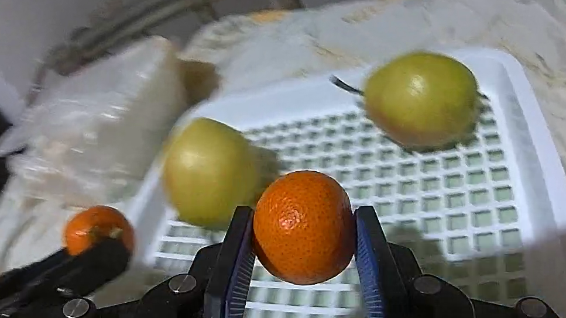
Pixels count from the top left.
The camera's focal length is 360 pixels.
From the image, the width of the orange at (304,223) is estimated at 3 centimetres.
